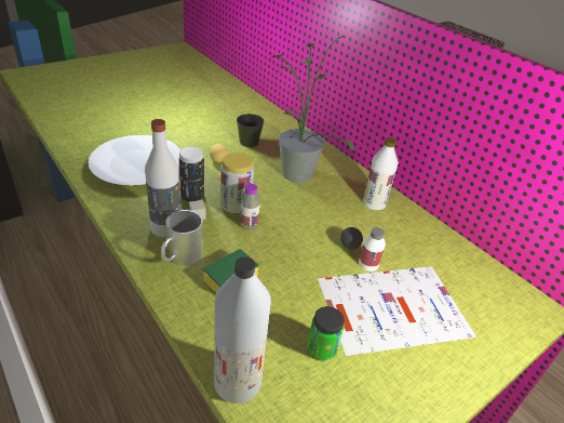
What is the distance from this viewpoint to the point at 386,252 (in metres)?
1.208

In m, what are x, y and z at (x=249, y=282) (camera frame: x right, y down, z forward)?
(-0.049, 0.106, 0.706)

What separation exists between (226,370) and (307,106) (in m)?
0.758

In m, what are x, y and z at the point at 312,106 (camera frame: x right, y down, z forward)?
(0.105, -0.359, 1.614)

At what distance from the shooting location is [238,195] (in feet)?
4.028

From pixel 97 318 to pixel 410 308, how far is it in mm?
1388

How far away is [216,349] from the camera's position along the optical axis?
0.798m

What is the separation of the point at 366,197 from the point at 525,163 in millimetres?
413

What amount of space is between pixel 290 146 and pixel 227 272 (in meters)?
0.449

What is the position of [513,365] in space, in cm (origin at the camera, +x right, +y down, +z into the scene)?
(47.4, 31.4, 98.1)

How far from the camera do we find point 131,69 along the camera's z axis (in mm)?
1918

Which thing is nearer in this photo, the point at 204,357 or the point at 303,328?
the point at 204,357

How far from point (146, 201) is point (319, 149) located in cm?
49.8

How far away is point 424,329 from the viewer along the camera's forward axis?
3.381 feet

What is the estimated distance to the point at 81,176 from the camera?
1.336 metres

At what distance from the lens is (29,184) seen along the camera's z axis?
259.0 cm

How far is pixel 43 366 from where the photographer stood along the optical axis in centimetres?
177.5

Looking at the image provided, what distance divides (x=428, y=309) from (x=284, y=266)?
34.1 centimetres

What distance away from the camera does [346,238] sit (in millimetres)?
1172
